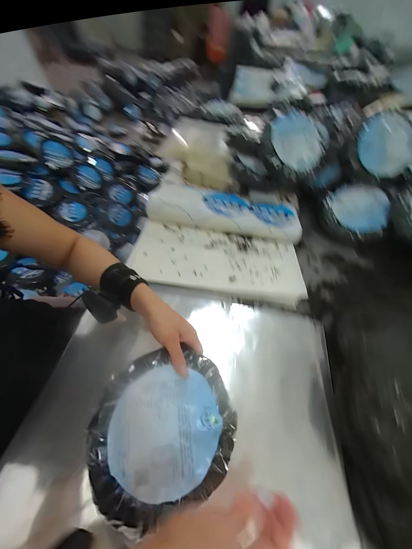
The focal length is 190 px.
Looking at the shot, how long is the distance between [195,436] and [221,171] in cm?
68.7

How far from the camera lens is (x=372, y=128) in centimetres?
51.5

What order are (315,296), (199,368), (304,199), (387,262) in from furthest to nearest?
1. (304,199)
2. (387,262)
3. (315,296)
4. (199,368)

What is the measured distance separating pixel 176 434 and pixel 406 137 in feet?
2.756

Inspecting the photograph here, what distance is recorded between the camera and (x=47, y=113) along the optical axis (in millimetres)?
1557

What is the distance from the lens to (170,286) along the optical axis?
46.4cm

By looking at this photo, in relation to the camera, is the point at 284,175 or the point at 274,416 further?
the point at 284,175

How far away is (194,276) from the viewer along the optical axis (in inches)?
19.17

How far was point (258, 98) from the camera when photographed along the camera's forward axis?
41.93 inches

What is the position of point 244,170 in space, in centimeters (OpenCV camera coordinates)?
(11.4, -30.9, 57.0)

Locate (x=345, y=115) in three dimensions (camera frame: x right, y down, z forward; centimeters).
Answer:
(45.0, -51.4, 61.7)

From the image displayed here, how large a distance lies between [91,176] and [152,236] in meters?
1.028

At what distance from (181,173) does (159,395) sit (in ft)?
2.105

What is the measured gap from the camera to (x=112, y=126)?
215.9 cm

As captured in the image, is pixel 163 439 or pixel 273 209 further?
pixel 273 209

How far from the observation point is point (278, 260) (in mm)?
521

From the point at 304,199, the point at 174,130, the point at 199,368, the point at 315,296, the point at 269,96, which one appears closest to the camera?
the point at 199,368

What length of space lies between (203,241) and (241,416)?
16.08 inches

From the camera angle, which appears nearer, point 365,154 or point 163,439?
point 163,439

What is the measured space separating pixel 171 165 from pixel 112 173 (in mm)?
848

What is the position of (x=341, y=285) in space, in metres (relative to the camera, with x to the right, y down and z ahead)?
(0.354, 0.029, 0.499)

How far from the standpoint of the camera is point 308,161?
62.1cm

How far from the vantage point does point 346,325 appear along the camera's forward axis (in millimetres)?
392
